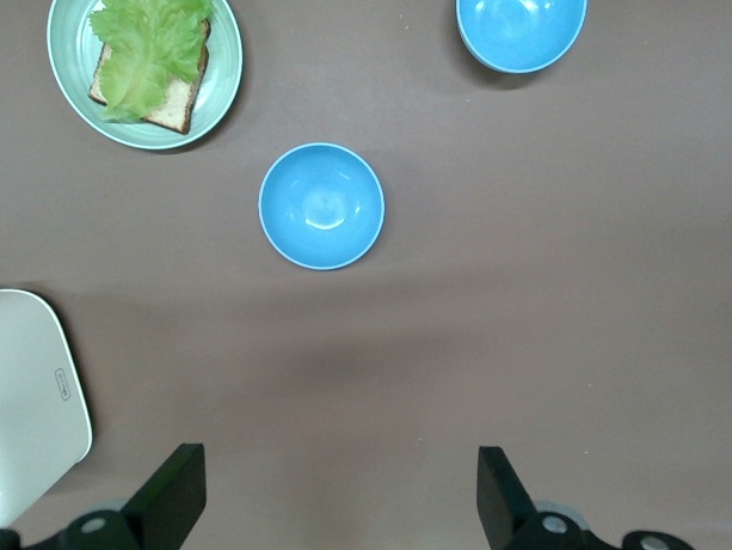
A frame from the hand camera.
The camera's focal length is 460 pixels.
the spot at pixel 585,453 distance from viewpoint: 616 millimeters
foreground pick, the spot at pixel 188,531 vs the spot at pixel 443,358: the spot at pixel 188,531
the spot at pixel 357,173 distance to camera: 513 millimeters
depth at the spot at pixel 480,34: 511 millimeters
viewer distance to the spot at pixel 559,28: 497 millimeters
dist the spot at pixel 414,177 to the spot at pixel 559,28: 221 millimeters
camera range to the spot at pixel 414,177: 545 millimeters
